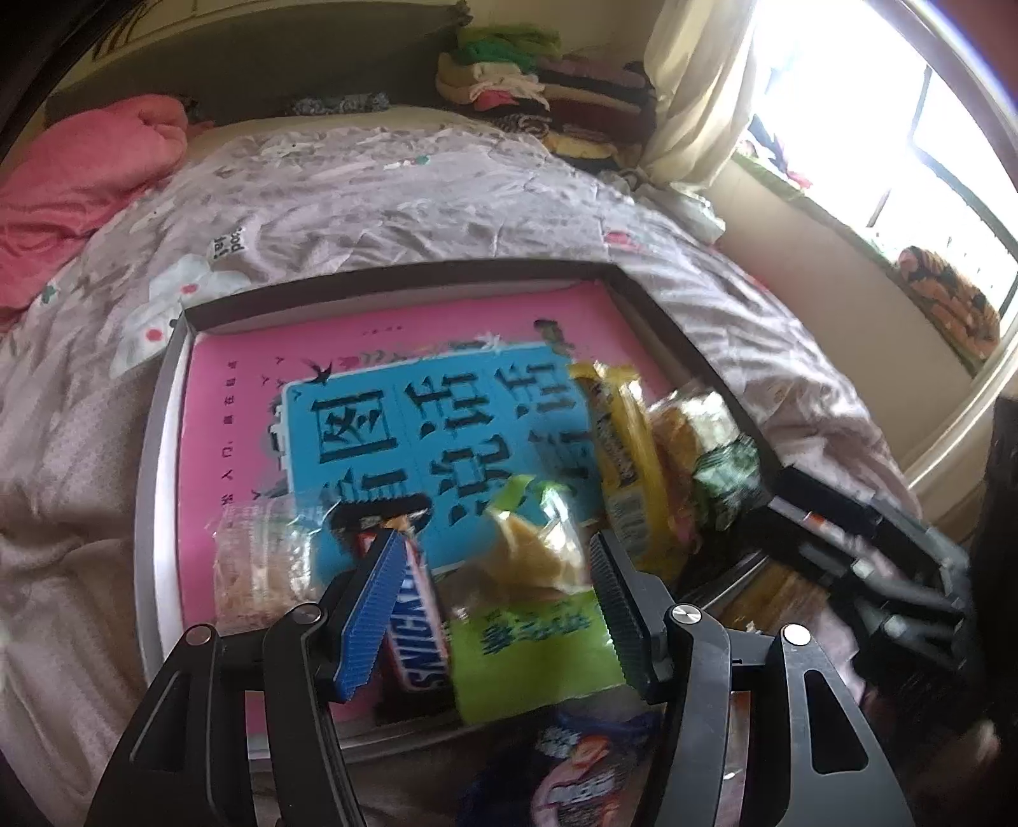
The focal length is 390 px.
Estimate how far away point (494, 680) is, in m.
0.102
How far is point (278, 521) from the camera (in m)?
0.117
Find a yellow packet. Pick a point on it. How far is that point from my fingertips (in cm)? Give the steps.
Where the fingertips would meet: pixel (500, 538), depth ≈ 13.1 cm
Yellow packet: pixel (623, 440), depth ≈ 16.9 cm
Forward = object depth - fingertip depth = 16.9 - 13.1 = 3.8 cm
Right of the fingertips ≈ 5.5 cm
Down from the fingertips ≈ -3.3 cm
Straight-line distance = √(forward² + right² + down²) = √(3.8² + 5.5² + (-3.3)²) = 7.5 cm
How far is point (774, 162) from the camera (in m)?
1.225
